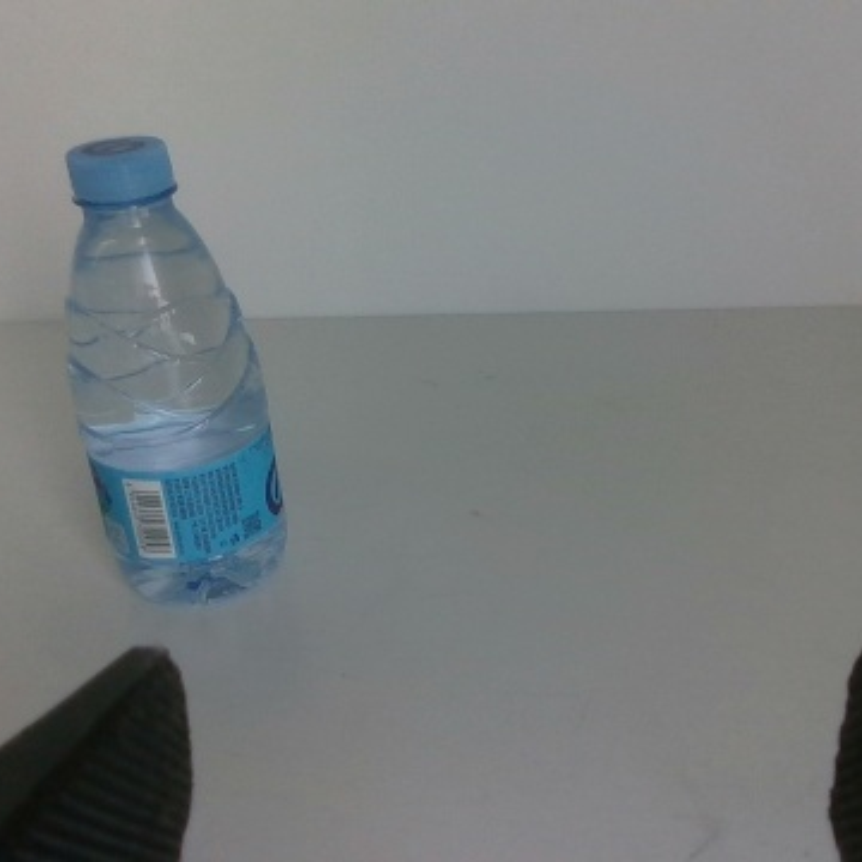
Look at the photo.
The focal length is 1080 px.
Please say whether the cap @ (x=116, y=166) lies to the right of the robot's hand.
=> nope
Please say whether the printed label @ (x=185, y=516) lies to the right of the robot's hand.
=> nope
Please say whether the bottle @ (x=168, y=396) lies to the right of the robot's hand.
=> nope
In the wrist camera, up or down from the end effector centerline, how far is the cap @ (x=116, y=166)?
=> 35 millimeters up
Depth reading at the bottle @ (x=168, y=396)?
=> approx. 366 millimeters
